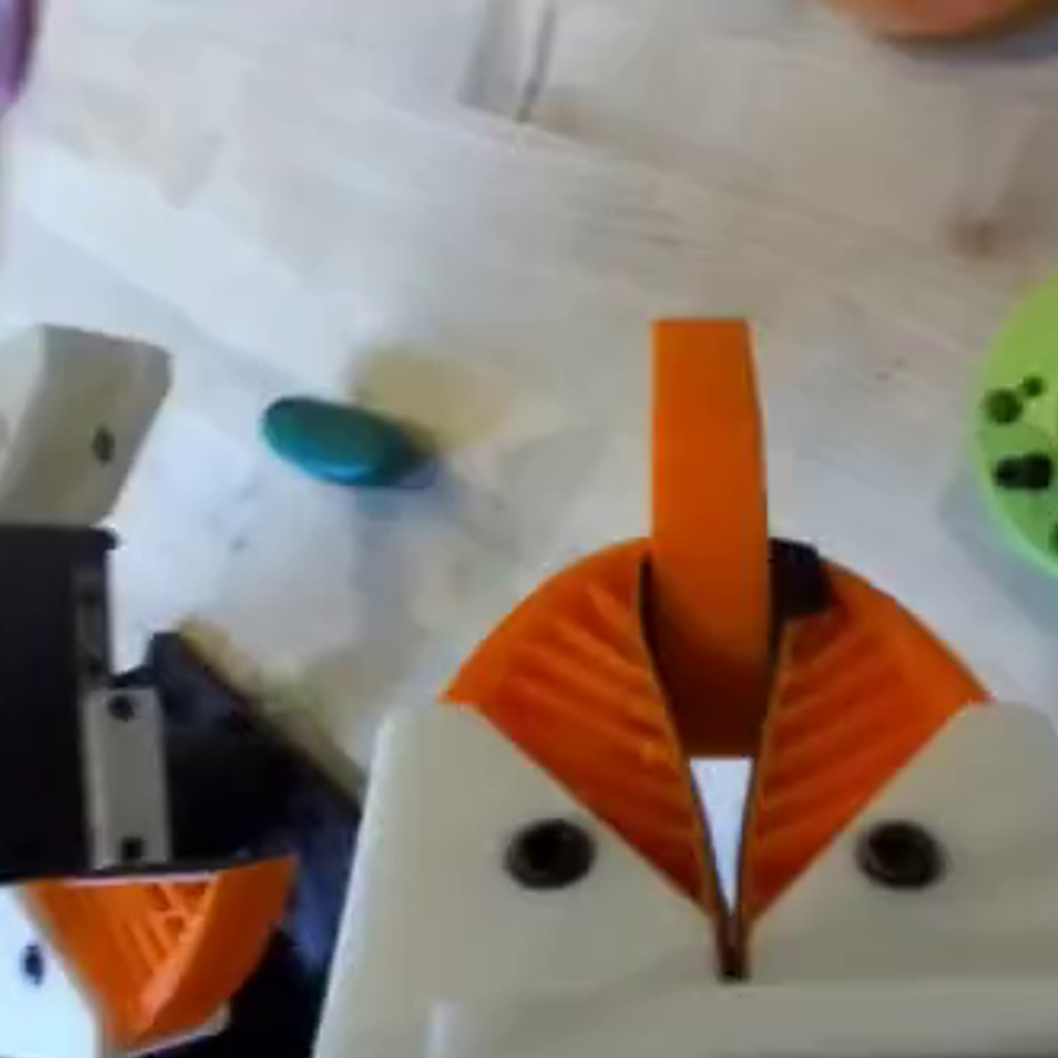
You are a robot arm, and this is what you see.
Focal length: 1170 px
The teal vegetable at (343, 442): how long? No need to be exact.
~0.07 metres
Could you tell me how far apart the holder at (1034, 346) and the teal vegetable at (343, 442) really are? No need to be exact.
~0.28 metres
Is the holder at (1034, 346) nearer the camera than the teal vegetable at (343, 442), or is it the reverse?
The holder
What width must the gripper clear to close on the teal vegetable at (343, 442)? No need to be exact.
~0.03 metres
